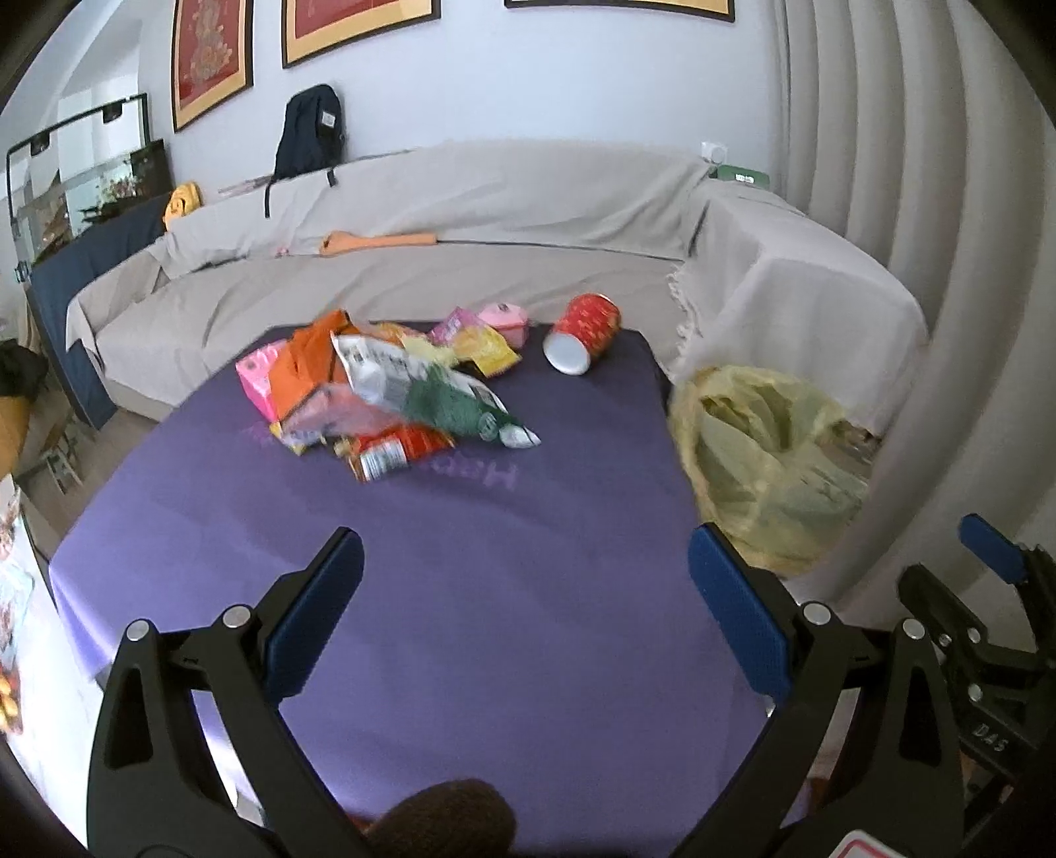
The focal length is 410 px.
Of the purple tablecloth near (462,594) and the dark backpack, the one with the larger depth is the dark backpack.
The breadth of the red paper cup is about 2.3 inches.
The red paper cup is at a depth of 16.4 inches.
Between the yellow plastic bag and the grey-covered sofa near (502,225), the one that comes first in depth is the yellow plastic bag.
